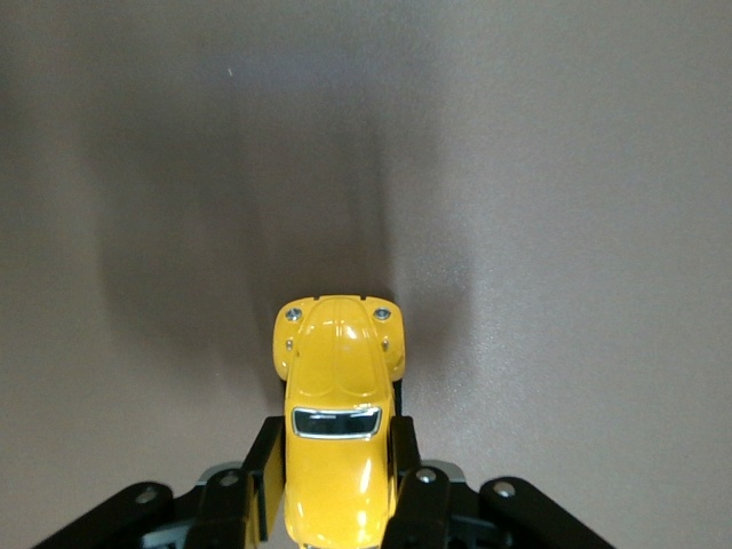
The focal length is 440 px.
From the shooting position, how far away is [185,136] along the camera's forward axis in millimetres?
161

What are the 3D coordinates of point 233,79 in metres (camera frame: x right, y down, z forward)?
(-0.048, -0.070, 0.157)

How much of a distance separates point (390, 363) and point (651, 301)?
10.3 centimetres

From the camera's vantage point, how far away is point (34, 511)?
187mm

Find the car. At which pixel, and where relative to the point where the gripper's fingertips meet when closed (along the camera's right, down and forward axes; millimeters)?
[334,429], offset (0, -13, -28)

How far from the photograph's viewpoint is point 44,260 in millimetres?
170

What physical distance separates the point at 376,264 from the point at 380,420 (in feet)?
0.19

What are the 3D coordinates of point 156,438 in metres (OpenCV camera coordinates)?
(-0.088, 0.067, 0.181)

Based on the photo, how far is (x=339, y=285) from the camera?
0.17m

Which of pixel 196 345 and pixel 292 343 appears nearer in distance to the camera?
pixel 292 343

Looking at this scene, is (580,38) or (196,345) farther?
(196,345)

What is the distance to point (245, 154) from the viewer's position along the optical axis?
0.529 feet

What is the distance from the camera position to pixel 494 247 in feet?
0.54

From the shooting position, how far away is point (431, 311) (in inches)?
6.67

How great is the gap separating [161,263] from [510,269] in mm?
133

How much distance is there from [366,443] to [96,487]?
5.13 inches

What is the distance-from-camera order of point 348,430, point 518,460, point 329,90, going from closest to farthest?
point 348,430
point 329,90
point 518,460

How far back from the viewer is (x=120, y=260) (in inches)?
6.65
